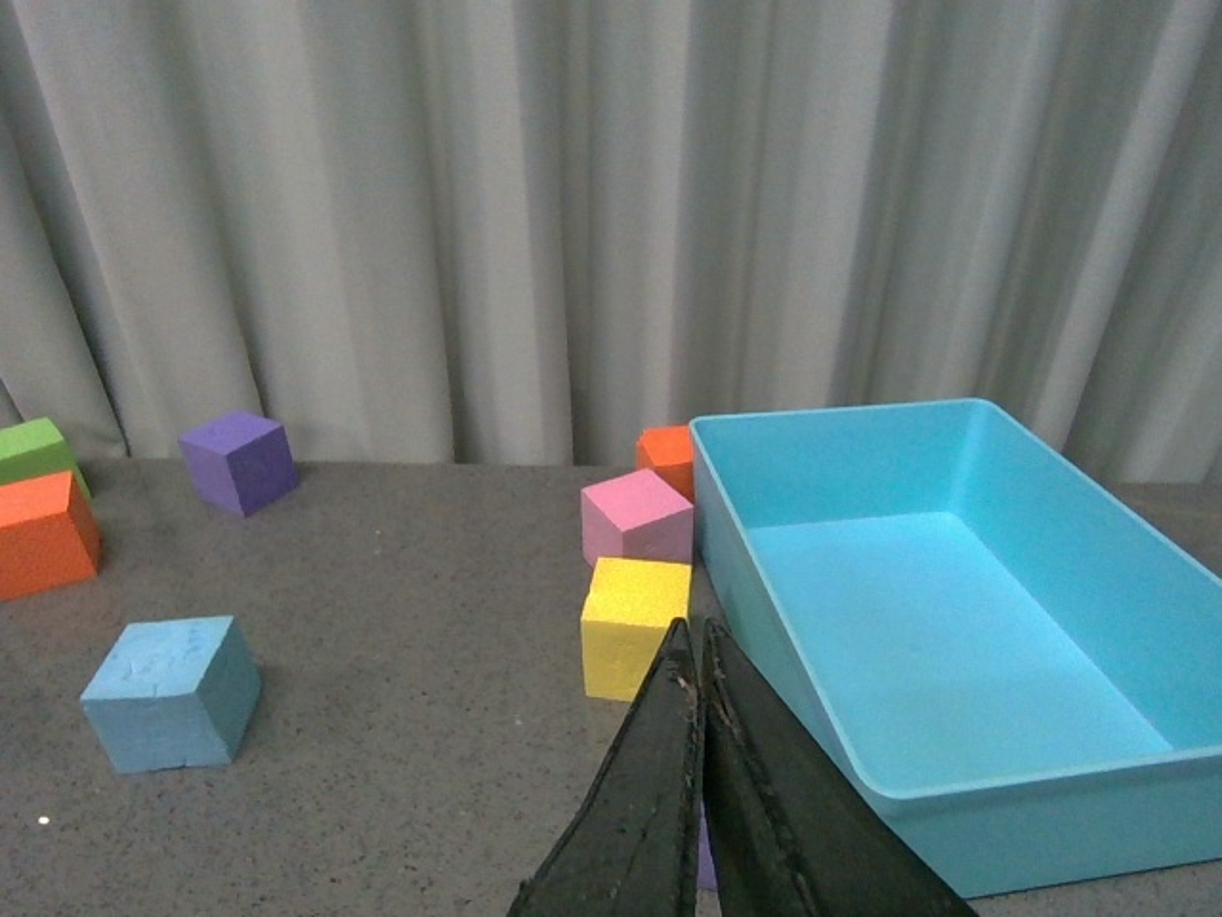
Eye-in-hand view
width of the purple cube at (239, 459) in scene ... 3 inches.
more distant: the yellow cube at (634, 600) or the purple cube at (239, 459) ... The purple cube.
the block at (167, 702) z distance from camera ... 15 inches.
